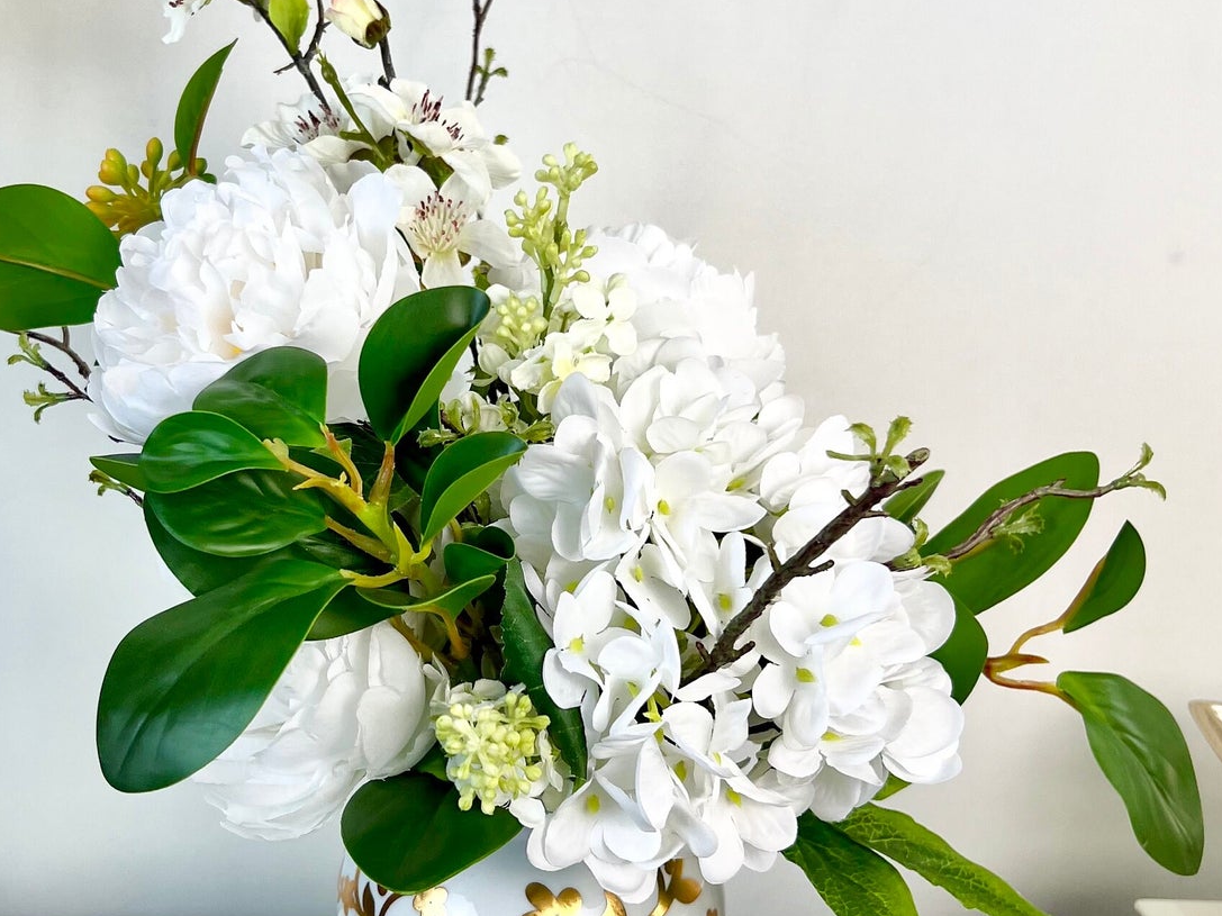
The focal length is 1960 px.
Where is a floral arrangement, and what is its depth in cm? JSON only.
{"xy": [507, 491], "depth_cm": 66.2}
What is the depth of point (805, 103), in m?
0.97
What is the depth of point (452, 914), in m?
0.68
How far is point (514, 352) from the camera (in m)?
0.68
